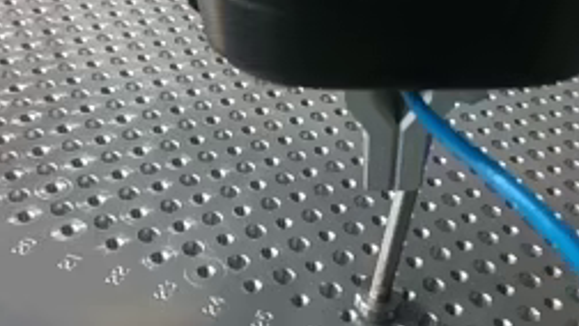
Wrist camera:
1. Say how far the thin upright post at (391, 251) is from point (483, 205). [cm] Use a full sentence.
The real-world distance between the thin upright post at (391, 251) and point (483, 205) is approximately 9.9 centimeters.
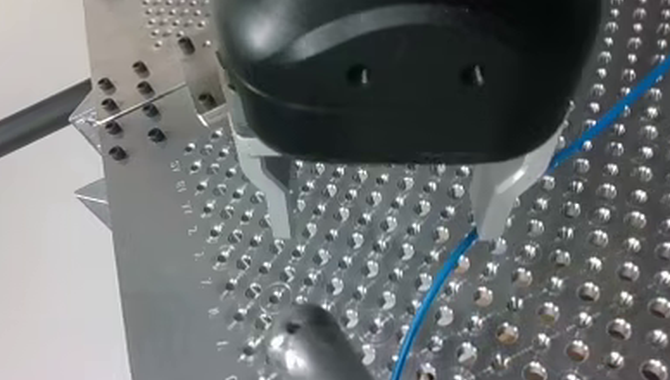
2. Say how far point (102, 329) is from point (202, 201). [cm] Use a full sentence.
The real-world distance between point (102, 329) and point (202, 201) is approximately 9.8 centimeters.
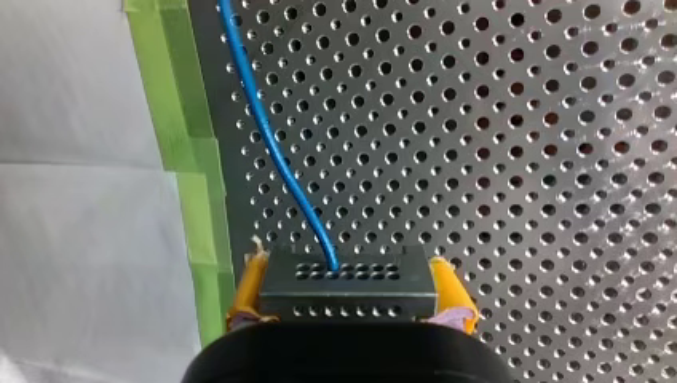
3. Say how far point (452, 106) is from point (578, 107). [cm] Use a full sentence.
The real-world distance between point (452, 106) and point (578, 107) is approximately 7.4 centimeters.
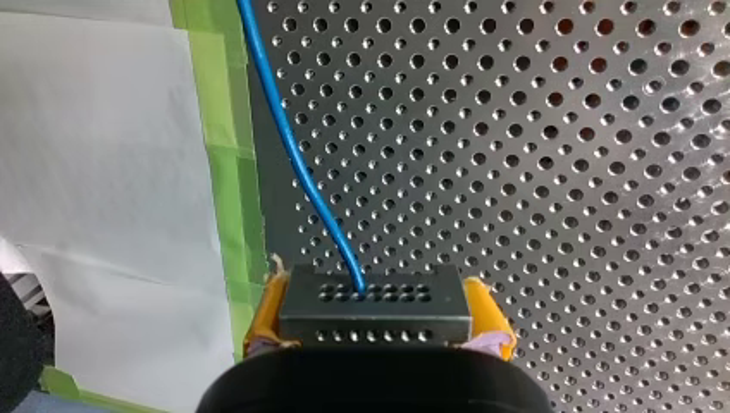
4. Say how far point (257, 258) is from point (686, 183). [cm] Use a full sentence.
The real-world distance between point (257, 258) and point (686, 183) is approximately 31.0 centimeters.
